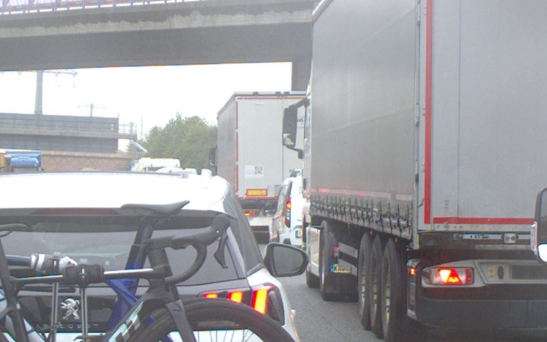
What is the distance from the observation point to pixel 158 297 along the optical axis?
6990 mm

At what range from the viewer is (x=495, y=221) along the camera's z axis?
54.9 ft

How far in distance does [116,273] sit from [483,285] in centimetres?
1004

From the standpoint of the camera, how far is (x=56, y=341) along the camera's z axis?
7.03 m

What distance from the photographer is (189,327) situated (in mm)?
7092

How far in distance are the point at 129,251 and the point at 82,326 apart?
0.50 metres

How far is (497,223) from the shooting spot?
16683 mm

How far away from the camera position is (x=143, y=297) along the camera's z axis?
23.0 feet

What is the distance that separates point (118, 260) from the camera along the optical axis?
279 inches

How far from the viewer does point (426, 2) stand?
55.3 feet

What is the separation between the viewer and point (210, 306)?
732cm

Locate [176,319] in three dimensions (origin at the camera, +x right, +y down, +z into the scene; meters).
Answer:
(-0.32, 0.50, 7.03)

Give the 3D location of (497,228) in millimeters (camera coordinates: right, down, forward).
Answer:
(1779, 456, 16746)

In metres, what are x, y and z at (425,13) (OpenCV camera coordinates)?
(1.21, -1.25, 16.82)
